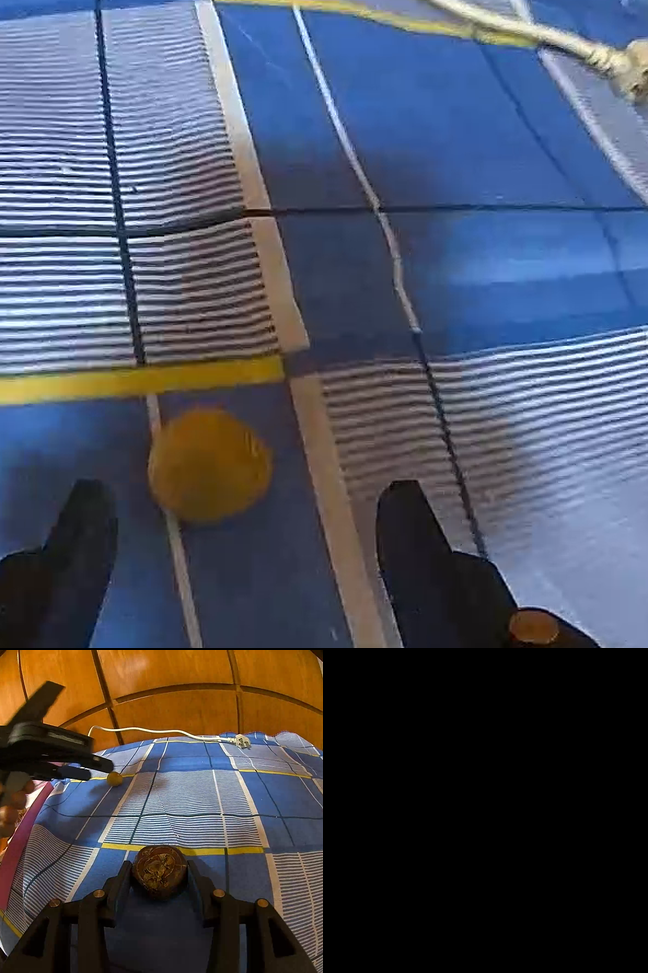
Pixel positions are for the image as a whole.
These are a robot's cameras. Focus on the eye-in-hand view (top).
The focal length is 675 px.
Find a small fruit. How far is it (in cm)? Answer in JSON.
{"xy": [209, 467], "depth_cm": 14.0}
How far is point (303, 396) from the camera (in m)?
0.17
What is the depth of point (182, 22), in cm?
23.5
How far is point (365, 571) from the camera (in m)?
0.15
